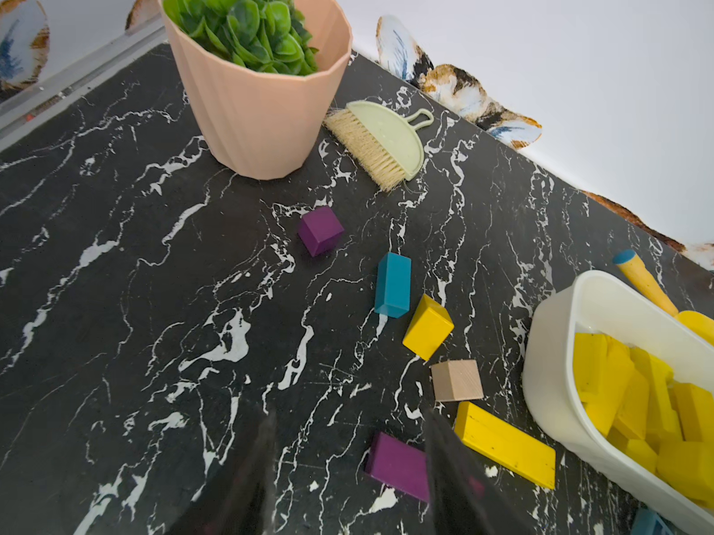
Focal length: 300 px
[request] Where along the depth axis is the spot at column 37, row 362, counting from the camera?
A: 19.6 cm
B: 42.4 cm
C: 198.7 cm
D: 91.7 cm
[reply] A
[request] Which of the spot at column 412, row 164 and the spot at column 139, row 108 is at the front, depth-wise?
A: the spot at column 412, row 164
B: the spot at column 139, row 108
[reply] B
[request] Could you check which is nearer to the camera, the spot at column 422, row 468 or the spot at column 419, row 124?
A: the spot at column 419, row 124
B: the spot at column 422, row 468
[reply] B
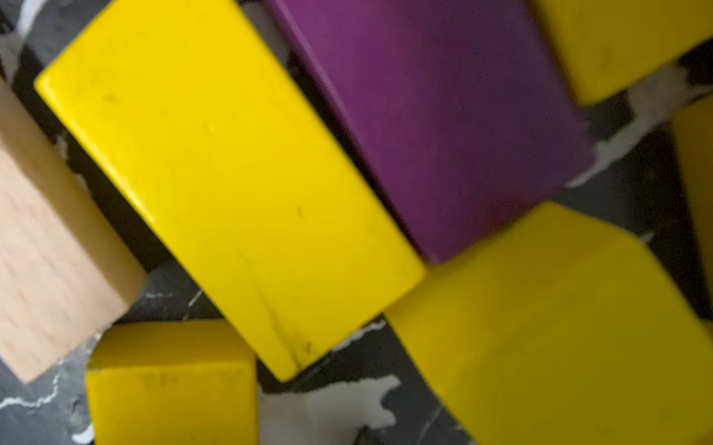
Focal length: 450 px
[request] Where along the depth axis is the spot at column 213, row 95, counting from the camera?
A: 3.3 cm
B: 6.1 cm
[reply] B
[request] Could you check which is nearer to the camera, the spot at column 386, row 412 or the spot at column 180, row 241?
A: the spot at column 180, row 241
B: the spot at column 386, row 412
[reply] A
